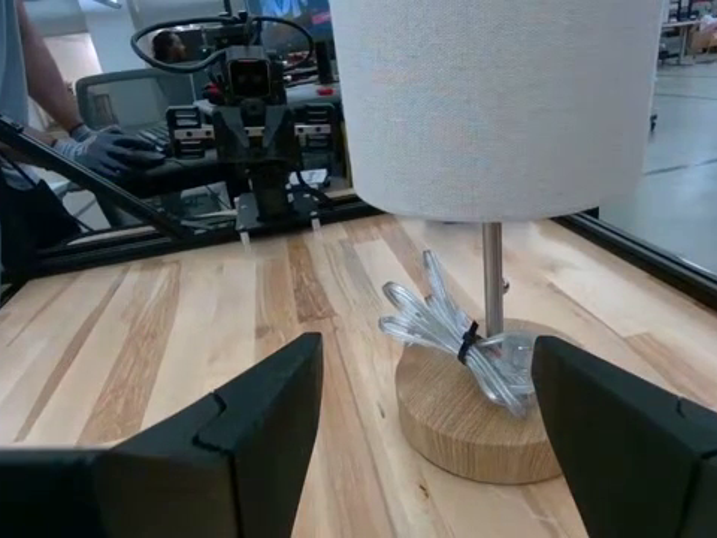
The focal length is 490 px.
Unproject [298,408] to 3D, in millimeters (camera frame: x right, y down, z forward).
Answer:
(-11, 25, 85)

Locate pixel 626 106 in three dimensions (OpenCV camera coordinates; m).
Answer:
(0.114, -0.069, 0.199)

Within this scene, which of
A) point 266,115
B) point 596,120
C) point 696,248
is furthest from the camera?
point 696,248

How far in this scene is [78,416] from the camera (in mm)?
408

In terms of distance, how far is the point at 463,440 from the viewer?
281 mm

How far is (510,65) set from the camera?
0.611ft

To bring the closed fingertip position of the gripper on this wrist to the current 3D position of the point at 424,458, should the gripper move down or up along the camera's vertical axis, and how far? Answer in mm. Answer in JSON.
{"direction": "down", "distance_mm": 105}

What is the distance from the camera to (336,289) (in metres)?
0.557

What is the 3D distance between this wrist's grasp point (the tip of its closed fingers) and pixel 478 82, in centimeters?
13.0

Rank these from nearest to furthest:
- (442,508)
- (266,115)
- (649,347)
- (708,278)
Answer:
(442,508) → (649,347) → (708,278) → (266,115)

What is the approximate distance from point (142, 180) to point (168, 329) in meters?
0.634

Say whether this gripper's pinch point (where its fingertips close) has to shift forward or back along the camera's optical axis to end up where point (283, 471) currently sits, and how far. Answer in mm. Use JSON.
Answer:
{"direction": "back", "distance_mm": 29}

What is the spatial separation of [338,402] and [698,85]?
5446 millimetres

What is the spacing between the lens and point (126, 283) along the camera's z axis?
660 mm

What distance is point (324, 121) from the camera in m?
0.575

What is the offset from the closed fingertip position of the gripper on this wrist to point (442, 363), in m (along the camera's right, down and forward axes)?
(0.043, 0.048, 0.230)

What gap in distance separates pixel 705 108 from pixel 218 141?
4.860 metres

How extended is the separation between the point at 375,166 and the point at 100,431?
31.3 cm

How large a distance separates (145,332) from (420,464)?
0.347m

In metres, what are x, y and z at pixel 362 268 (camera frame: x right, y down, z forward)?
(0.005, -0.001, 0.604)

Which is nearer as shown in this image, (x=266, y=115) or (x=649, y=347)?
(x=649, y=347)

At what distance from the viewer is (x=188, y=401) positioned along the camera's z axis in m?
0.406

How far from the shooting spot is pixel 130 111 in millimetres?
2179

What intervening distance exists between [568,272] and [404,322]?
25.5 centimetres

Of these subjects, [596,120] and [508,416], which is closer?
[596,120]

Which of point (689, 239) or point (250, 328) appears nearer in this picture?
point (250, 328)

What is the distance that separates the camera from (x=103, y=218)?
2.764ft
